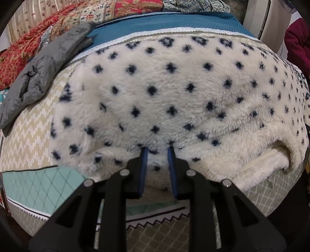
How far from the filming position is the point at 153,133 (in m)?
0.109

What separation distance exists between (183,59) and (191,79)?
0.060 feet

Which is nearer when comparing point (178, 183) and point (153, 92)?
point (178, 183)

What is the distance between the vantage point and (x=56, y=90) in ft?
0.643

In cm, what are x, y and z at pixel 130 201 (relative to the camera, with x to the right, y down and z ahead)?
(-2.5, 7.7, 9.9)

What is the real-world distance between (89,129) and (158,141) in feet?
0.209

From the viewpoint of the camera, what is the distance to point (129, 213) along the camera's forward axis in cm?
9.7

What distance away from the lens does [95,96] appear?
88mm

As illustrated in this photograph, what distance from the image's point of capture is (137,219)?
0.307 ft

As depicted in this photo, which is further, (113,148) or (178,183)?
(113,148)

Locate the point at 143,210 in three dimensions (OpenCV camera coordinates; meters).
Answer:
(-0.013, 0.088, 0.099)

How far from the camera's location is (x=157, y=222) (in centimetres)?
9.2

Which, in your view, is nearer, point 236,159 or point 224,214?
point 224,214

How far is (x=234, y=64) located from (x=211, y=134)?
2.79 inches

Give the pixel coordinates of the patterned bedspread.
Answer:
(39,186)

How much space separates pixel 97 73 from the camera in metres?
0.085

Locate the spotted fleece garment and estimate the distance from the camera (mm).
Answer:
(174, 93), 95 mm

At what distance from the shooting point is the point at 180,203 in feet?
0.327

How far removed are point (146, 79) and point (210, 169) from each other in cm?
9.9
